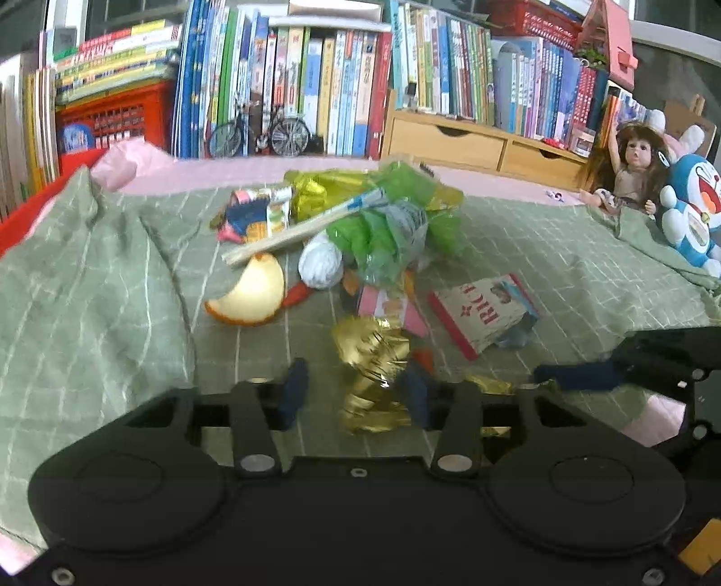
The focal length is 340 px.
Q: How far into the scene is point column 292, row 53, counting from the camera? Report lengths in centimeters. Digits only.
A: 45.1
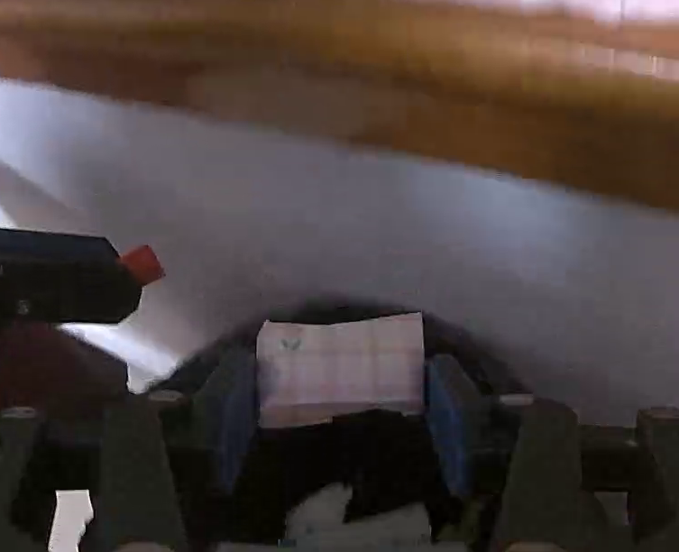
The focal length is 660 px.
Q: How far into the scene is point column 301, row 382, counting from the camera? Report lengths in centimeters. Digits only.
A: 13.3
